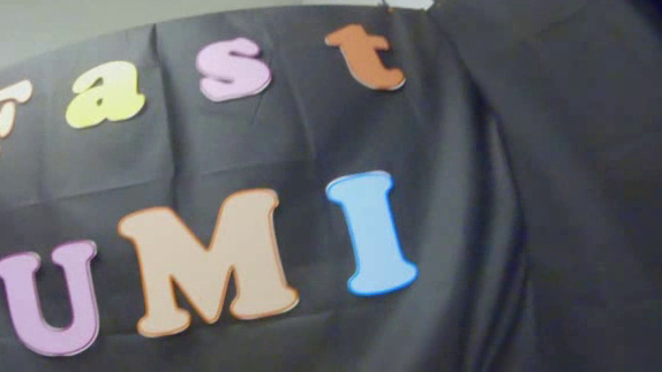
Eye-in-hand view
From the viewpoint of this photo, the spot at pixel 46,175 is 0.804 metres away.
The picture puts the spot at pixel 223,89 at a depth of 0.995 metres.
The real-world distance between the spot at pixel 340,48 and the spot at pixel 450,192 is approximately 0.585 metres.
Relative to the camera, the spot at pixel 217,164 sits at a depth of 0.899 metres.
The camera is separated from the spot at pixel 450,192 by 0.974 metres.
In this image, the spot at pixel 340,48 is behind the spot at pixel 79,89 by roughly 0.209 metres.
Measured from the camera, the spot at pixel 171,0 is 1.369 metres away.
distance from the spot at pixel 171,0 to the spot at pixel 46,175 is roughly 1.073 metres
